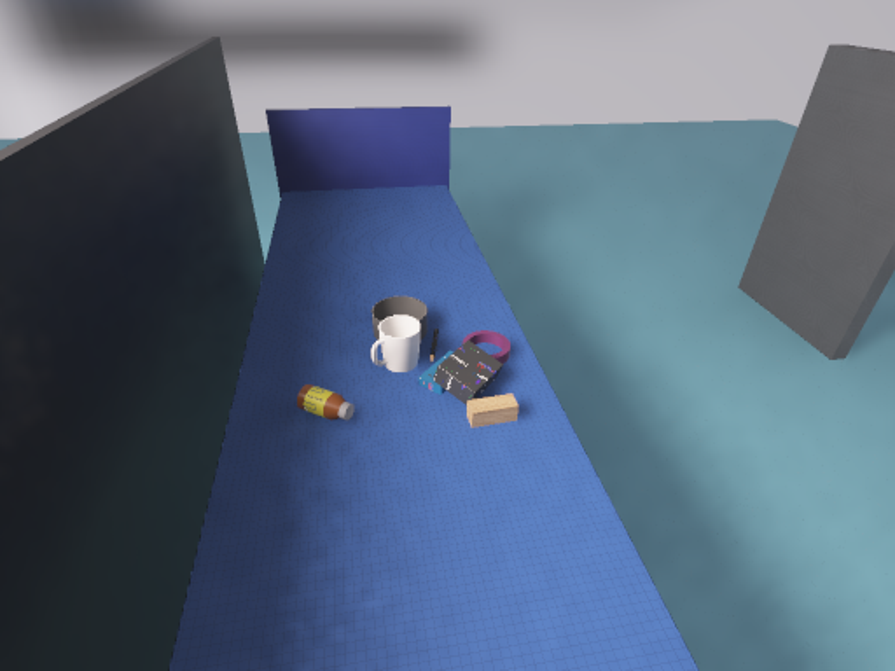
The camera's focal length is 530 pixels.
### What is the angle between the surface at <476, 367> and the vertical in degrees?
About 73 deg.

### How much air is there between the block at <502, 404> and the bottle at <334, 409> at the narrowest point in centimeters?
About 20 cm.

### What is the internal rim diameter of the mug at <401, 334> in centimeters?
About 8 cm.

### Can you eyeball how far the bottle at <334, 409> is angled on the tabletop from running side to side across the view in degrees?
About 25 deg.

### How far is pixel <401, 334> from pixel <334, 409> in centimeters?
About 24 cm.

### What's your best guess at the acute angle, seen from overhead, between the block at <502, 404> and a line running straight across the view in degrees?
About 14 deg.

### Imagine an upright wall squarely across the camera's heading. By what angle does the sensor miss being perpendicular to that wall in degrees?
About 55 deg.

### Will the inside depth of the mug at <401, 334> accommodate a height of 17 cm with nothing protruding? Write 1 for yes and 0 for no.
0

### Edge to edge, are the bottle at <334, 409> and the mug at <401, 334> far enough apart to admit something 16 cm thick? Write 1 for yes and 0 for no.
0

